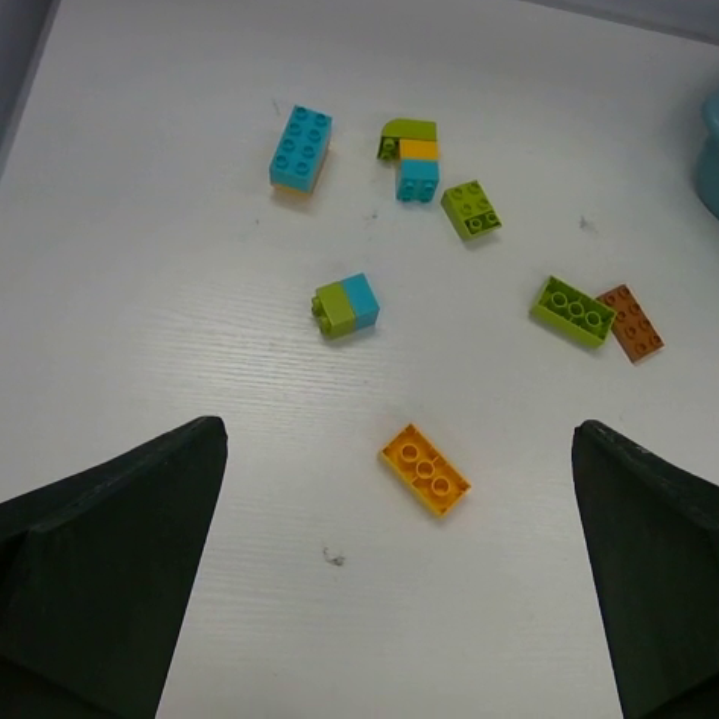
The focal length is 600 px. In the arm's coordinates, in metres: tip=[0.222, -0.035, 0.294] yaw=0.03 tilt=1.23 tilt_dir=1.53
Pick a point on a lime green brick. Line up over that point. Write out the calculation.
Lime green brick: at (573, 309)
Going straight down, the gripper lands at: (329, 522)
Offset right in the image ≈ 0.188 m
Offset up in the image ≈ 0.170 m
Image right, in the arm's axes = (cos(yaw), sin(yaw)) = (cos(0.03), sin(0.03)) = (1.000, 0.030)
Image up, in the arm's axes = (-sin(yaw), cos(yaw)) = (-0.030, 1.000)
Move = offset right × image right + offset up × image up = 0.188 × (1.000, 0.030) + 0.170 × (-0.030, 1.000) = (0.183, 0.176) m
Goal = tip + move = (0.222, -0.035) + (0.183, 0.176) = (0.405, 0.141) m
Distance to move = √(0.183² + 0.176²) = 0.254 m
Lined up before the move (within 0.02 m)? 0.254 ≥ 0.02, so no
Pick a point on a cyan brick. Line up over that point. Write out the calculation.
Cyan brick: at (303, 146)
Going straight down, the gripper lands at: (329, 522)
Offset right in the image ≈ -0.038 m
Offset up in the image ≈ 0.274 m
Image right, in the arm's axes = (cos(yaw), sin(yaw)) = (cos(0.03), sin(0.03)) = (1.000, 0.030)
Image up, in the arm's axes = (-sin(yaw), cos(yaw)) = (-0.030, 1.000)
Move = offset right × image right + offset up × image up = -0.038 × (1.000, 0.030) + 0.274 × (-0.030, 1.000) = (-0.046, 0.273) m
Goal = tip + move = (0.222, -0.035) + (-0.046, 0.273) = (0.176, 0.238) m
Distance to move = √((-0.046)² + 0.273²) = 0.277 m
Lined up before the move (within 0.02 m)? 0.277 ≥ 0.02, so no
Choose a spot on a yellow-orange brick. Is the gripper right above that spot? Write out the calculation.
Yellow-orange brick: at (423, 470)
Going straight down, the gripper lands at: (329, 522)
Offset right in the image ≈ 0.064 m
Offset up in the image ≈ 0.036 m
Image right, in the arm's axes = (cos(yaw), sin(yaw)) = (cos(0.03), sin(0.03)) = (1.000, 0.030)
Image up, in the arm's axes = (-sin(yaw), cos(yaw)) = (-0.030, 1.000)
Move = offset right × image right + offset up × image up = 0.064 × (1.000, 0.030) + 0.036 × (-0.030, 1.000) = (0.063, 0.038) m
Goal = tip + move = (0.222, -0.035) + (0.063, 0.038) = (0.285, 0.003) m
Distance to move = √(0.063² + 0.038²) = 0.074 m
Lined up (within 0.02 m)? 0.074 ≥ 0.02, so no
